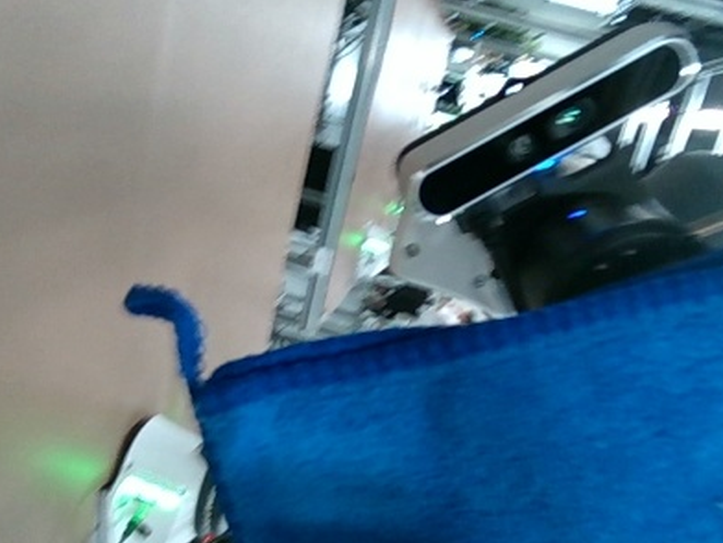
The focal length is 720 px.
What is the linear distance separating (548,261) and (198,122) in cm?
72.6

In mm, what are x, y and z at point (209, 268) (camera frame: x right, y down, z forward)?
(-227, -2, 1078)

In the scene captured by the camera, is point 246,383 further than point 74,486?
No

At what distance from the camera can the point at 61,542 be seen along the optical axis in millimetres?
796

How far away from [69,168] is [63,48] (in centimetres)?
10.1

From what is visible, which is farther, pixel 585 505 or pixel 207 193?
pixel 207 193

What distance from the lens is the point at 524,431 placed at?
139mm

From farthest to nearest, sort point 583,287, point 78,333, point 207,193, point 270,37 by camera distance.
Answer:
point 270,37 → point 207,193 → point 78,333 → point 583,287

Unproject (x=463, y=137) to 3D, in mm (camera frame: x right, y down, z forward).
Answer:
(44, -56, 312)

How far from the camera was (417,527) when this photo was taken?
143 millimetres

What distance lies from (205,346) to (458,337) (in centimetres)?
106.9

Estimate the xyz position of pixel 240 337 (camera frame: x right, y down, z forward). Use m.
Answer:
(-0.229, 0.127, 1.361)

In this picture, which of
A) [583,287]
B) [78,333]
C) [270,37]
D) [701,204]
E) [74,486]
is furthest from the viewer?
[270,37]

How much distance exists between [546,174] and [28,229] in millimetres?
457

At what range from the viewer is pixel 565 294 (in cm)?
23.5

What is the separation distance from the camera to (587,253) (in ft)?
0.787

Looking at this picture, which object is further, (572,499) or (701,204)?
(701,204)

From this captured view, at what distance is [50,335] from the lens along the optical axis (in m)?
0.672

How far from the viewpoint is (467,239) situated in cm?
32.6

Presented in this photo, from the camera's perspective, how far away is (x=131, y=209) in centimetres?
78.1

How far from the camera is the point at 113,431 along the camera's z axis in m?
0.866

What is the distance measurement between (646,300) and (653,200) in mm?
154

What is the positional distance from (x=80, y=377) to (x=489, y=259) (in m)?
0.569
